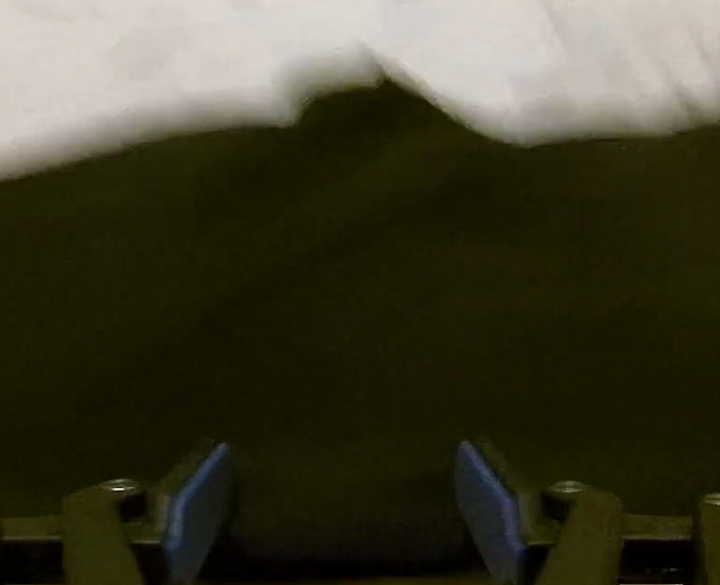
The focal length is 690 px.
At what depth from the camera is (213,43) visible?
0.537 meters

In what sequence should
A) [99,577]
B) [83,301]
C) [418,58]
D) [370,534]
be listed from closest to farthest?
1. [99,577]
2. [370,534]
3. [83,301]
4. [418,58]

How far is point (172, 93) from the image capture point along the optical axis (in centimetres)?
47.0

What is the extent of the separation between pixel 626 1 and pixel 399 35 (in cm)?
19.2

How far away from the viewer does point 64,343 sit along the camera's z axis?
197 millimetres

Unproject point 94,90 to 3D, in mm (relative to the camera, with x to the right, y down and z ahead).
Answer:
(-198, -151, 484)

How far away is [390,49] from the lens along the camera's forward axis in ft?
1.653

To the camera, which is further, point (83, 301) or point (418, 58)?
point (418, 58)

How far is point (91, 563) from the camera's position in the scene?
0.075 metres

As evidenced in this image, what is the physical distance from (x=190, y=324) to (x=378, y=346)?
0.183ft

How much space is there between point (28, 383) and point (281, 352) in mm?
76

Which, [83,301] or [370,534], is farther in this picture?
[83,301]

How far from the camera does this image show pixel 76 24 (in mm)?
614

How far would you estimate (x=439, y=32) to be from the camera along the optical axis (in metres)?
0.533

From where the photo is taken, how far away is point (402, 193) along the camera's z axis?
237mm

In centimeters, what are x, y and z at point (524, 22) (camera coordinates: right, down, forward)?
(13.8, -22.6, 54.7)

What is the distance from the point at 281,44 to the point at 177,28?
11.5cm

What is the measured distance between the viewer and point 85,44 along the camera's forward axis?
56.5cm

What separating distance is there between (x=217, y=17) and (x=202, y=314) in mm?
469

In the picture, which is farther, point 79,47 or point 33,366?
point 79,47

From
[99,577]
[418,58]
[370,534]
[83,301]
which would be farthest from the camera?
[418,58]

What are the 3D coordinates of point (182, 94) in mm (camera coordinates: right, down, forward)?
(-123, -138, 465)

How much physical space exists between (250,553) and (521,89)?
38.2 cm
